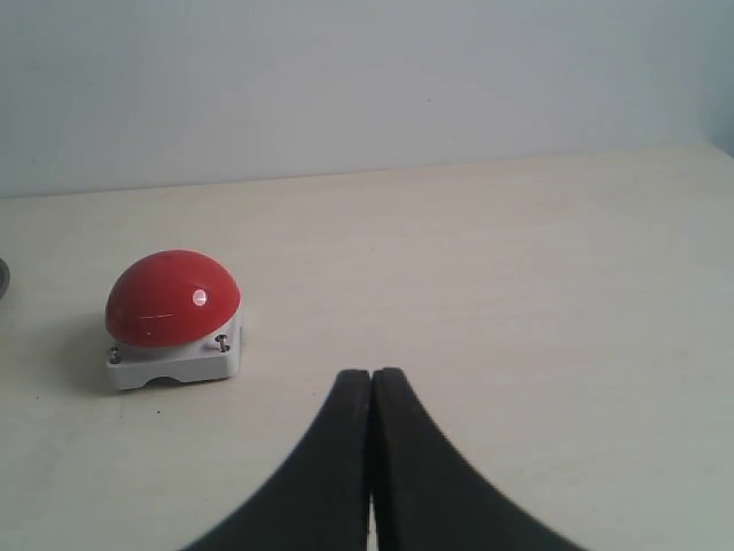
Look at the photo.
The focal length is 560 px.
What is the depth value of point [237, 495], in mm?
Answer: 323
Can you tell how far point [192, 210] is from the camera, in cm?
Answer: 63
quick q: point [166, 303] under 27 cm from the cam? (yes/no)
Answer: No.
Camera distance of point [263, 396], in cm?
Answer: 39
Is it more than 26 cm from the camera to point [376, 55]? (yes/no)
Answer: Yes.
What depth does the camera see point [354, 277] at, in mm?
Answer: 503
